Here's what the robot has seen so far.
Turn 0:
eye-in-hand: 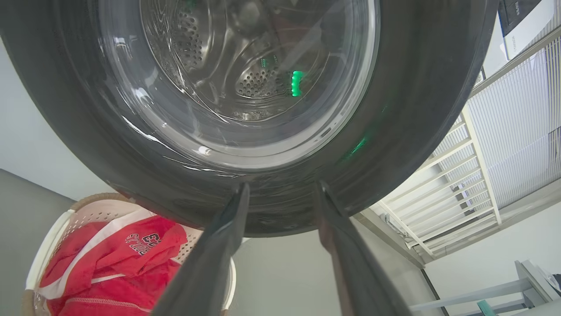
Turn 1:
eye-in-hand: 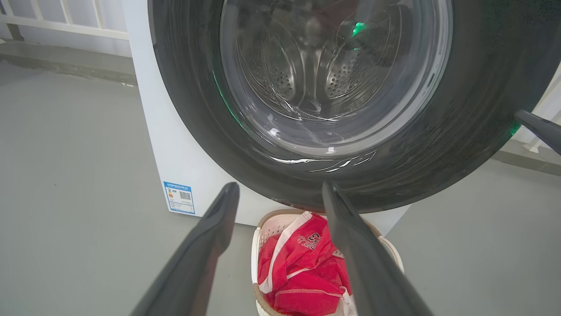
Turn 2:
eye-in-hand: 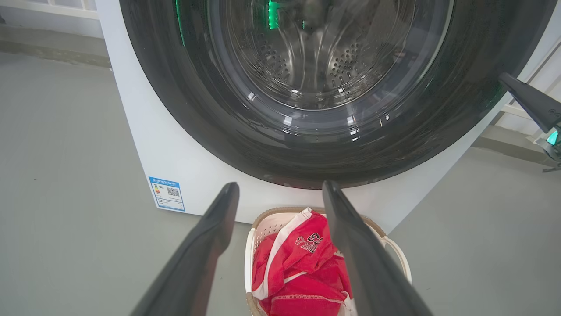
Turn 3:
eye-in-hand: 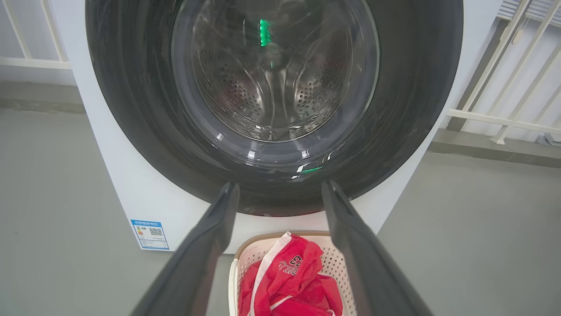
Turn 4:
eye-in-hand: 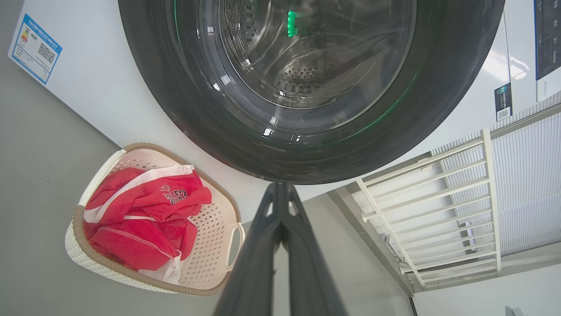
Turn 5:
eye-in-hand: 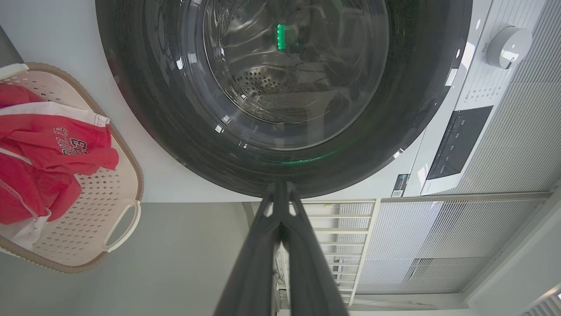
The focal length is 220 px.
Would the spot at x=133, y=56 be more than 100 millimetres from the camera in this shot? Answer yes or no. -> yes
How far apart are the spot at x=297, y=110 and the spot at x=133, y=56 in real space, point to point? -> 253 millimetres
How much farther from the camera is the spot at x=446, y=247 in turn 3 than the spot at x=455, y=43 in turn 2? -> 426 millimetres
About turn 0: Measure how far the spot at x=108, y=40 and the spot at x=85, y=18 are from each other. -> 29 millimetres
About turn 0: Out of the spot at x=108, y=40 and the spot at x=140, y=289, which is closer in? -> the spot at x=108, y=40
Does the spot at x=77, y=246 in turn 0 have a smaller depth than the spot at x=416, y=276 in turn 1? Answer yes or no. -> yes
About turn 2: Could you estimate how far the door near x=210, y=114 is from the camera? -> 318 millimetres
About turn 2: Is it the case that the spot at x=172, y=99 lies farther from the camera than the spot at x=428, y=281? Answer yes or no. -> no
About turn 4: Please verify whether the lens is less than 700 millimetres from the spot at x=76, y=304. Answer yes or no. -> yes
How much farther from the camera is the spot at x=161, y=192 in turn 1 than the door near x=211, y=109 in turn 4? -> 301 millimetres
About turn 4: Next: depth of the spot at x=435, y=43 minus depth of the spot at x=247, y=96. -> -120 millimetres
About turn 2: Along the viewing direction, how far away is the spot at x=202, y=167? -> 433 millimetres
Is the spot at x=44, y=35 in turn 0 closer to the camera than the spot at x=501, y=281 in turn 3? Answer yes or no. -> yes
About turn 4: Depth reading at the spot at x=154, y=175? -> 423 millimetres
